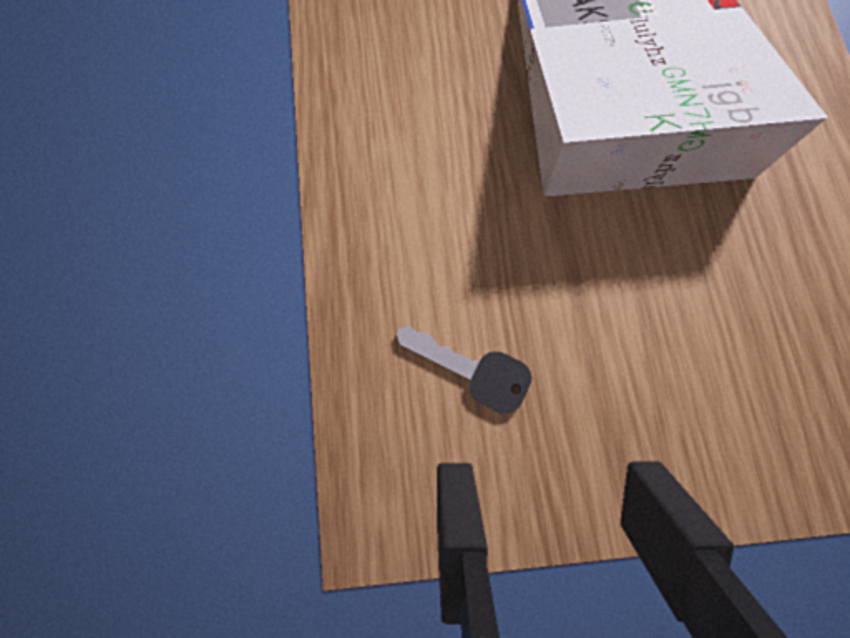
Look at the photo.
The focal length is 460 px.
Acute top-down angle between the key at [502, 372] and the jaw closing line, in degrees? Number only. 27
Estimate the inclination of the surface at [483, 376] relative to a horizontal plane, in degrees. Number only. 1
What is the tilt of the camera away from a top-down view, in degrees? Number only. 14
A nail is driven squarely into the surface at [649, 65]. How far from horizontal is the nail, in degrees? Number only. 72
